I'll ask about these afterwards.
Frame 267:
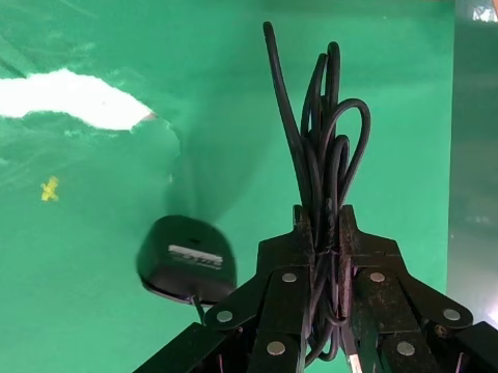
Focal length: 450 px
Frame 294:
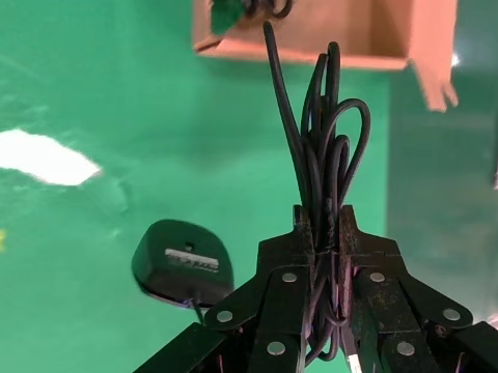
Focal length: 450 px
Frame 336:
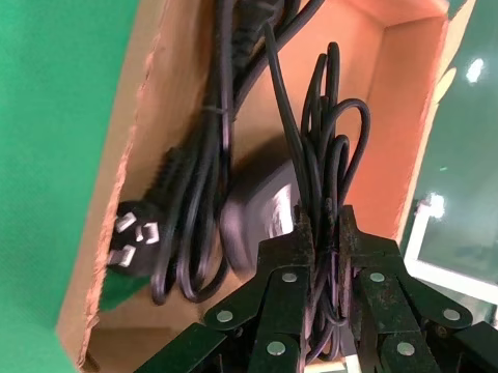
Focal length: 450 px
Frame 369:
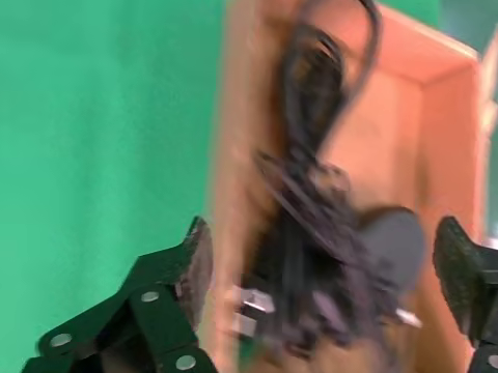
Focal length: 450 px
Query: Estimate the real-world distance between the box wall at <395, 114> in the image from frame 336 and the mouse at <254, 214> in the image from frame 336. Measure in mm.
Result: About 135 millimetres.
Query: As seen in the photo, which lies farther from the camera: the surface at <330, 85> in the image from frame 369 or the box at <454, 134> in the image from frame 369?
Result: That's the box at <454, 134> in the image from frame 369.
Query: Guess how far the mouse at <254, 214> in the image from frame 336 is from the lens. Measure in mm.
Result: Roughly 245 millimetres from the viewpoint.
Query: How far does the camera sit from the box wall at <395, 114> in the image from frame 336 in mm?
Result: About 310 millimetres from the camera.
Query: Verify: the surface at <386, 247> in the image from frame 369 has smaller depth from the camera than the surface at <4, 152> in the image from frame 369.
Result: no
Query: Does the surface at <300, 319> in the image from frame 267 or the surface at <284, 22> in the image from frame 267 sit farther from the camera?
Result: It's the surface at <284, 22> in the image from frame 267.
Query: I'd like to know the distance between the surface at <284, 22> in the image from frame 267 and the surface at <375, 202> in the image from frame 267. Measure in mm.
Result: Estimated: 169 millimetres.
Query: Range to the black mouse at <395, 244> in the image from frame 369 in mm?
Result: It's 298 millimetres away.
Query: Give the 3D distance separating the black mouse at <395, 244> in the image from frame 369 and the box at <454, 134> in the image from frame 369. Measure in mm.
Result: My estimate is 101 millimetres.
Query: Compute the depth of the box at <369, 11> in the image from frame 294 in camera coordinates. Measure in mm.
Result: Close to 418 millimetres.
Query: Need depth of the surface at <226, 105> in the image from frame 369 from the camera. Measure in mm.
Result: The depth is 261 millimetres.
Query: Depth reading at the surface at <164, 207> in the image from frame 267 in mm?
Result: Roughly 333 millimetres from the viewpoint.
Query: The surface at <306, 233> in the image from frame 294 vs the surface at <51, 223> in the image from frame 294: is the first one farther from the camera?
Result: no
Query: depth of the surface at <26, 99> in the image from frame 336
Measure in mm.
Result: Depth: 206 millimetres.
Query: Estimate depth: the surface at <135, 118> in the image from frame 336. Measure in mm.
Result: 186 millimetres.
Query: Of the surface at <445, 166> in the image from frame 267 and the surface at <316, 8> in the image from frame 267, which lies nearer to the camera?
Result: Pretty sure it's the surface at <316, 8> in the image from frame 267.
